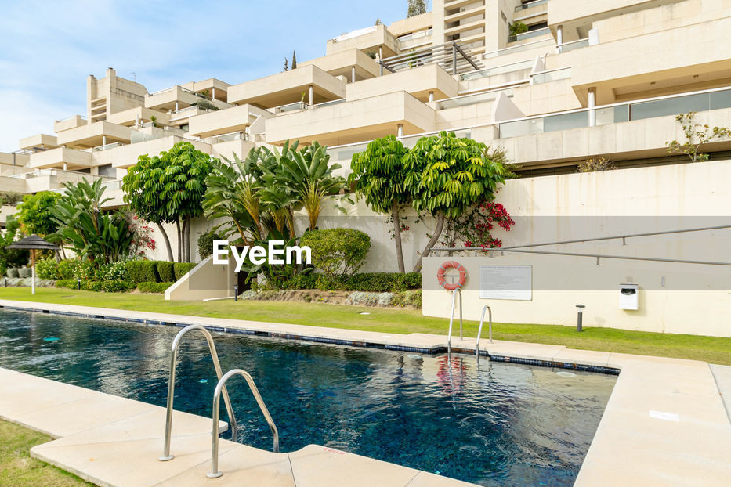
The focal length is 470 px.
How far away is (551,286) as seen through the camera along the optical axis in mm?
12900

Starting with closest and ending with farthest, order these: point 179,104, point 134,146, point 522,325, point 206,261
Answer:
1. point 522,325
2. point 206,261
3. point 134,146
4. point 179,104

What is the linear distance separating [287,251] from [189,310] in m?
5.33

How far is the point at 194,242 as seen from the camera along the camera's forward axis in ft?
85.3

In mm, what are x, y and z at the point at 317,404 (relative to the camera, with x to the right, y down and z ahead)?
(-713, 2364, 6792)

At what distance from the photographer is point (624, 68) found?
62.3 feet

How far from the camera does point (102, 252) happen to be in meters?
27.5

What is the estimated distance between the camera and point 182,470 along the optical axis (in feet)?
12.5

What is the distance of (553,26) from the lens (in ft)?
89.6

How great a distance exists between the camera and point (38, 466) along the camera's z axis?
154 inches

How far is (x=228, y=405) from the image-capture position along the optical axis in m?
4.73

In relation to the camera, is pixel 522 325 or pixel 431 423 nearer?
pixel 431 423

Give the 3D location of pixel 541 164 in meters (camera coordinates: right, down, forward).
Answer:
(6.43, -2.91, 17.65)

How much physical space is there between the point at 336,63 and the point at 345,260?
82.3 ft

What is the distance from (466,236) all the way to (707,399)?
1099cm

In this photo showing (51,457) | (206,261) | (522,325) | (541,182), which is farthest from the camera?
(206,261)

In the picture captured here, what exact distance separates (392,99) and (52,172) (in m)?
34.4

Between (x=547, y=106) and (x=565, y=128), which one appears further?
(x=547, y=106)

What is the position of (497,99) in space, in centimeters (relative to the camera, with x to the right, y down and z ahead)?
(558, -614, 2040)

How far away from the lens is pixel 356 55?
3877cm

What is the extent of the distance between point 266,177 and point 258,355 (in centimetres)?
1113

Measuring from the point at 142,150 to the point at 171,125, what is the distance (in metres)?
18.0
